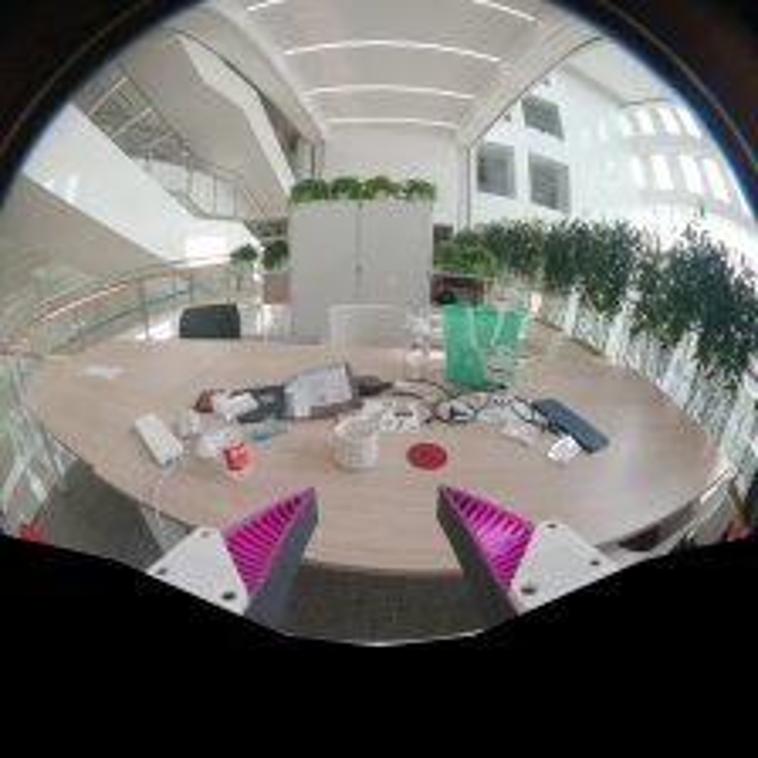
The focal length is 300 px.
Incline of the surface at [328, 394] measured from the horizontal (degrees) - 15°
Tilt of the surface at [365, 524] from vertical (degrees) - 90°
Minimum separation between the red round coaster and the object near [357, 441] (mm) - 67 mm
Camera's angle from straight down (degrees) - 66°
